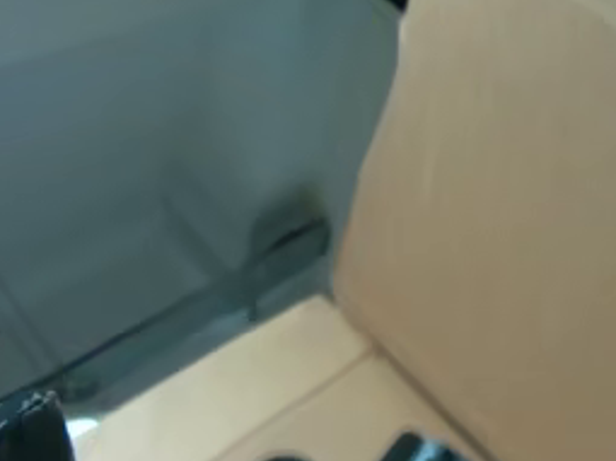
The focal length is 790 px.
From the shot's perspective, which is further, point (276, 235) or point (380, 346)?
point (276, 235)

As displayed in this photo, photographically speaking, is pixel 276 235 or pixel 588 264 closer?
pixel 588 264

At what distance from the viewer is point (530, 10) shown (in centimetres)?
69.4

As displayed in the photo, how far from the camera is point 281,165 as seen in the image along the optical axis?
2.661 metres

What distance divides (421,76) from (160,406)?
1.810 feet

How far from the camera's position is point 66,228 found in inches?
97.42

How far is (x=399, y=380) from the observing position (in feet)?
3.686

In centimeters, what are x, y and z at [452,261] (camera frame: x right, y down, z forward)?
(17.4, 3.8, 93.0)

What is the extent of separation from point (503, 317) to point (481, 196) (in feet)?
0.512

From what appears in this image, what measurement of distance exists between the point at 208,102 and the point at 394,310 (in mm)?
1462

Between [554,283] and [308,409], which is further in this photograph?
[308,409]

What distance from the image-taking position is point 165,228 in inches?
108.48

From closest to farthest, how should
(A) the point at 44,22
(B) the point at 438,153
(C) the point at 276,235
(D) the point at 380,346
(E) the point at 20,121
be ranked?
1. (B) the point at 438,153
2. (D) the point at 380,346
3. (A) the point at 44,22
4. (E) the point at 20,121
5. (C) the point at 276,235

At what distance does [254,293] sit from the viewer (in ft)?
8.815

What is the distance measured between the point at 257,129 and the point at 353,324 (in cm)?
147.2

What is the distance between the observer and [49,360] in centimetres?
249.7

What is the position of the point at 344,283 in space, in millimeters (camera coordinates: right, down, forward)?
(54, 73, 1117)

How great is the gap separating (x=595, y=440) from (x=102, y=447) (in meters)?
0.592

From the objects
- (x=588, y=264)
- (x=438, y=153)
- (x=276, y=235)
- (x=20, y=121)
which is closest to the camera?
(x=588, y=264)

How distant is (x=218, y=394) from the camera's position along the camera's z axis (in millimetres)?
1096

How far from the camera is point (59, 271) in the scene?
2630 millimetres

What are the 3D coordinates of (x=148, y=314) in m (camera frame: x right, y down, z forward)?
(-0.484, 0.258, 2.620)

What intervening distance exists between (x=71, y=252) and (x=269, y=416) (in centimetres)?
166.2
